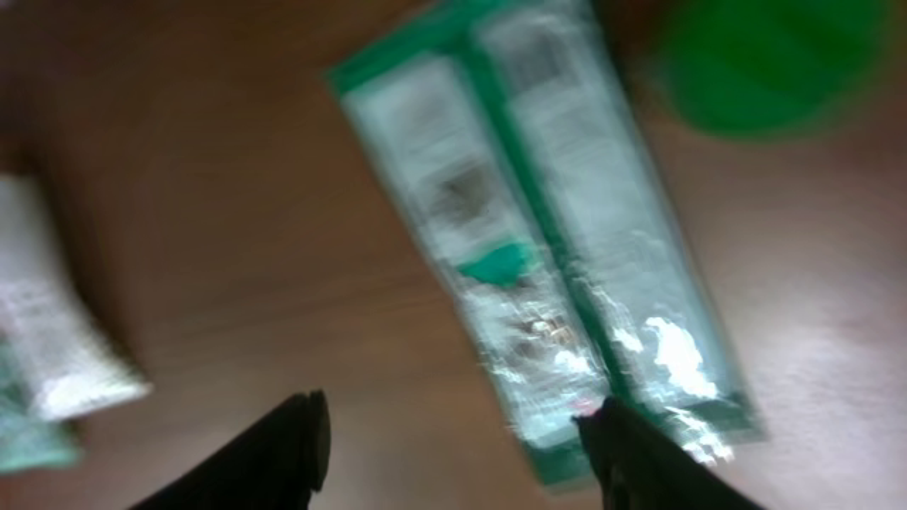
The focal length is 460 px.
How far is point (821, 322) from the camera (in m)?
0.263
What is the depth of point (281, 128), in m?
0.296
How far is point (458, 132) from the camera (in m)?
0.258
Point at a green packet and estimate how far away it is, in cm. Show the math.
Pixel: (486, 108)
Edge pixels: (453, 298), (661, 191)
Span in the image = √((661 − 453)² + (298 − 191)²) = 234 px
Physical span ≈ 13.8 cm
Depth = focal length × physical span ÷ span in the image = 460 × 13.8 ÷ 234 = 27.1 cm
